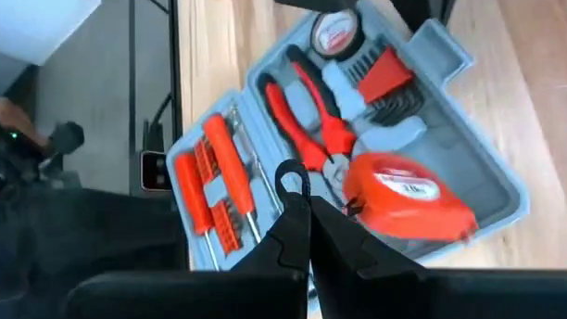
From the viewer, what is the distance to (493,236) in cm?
17.7

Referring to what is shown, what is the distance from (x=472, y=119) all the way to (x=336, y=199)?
10.4 cm

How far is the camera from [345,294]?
2.55 inches

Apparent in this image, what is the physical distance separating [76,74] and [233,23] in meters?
2.622

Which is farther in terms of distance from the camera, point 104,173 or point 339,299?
point 104,173

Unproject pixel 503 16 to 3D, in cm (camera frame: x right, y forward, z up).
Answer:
(13.8, 18.8, 9.0)

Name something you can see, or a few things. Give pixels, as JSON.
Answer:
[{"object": "tape measure", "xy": [408, 197]}]

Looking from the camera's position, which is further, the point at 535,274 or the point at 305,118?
the point at 305,118

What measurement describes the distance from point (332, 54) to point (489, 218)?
0.503 feet

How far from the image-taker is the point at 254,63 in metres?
0.308

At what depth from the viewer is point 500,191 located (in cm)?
17.4

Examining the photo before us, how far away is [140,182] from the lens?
0.307m

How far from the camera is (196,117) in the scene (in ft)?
1.142

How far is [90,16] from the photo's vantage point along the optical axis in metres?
2.367

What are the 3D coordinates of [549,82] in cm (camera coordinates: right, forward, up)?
(15.2, 17.1, 4.4)

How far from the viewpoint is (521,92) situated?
0.178m

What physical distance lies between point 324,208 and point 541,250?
0.151 m

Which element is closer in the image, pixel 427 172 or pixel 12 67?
pixel 427 172
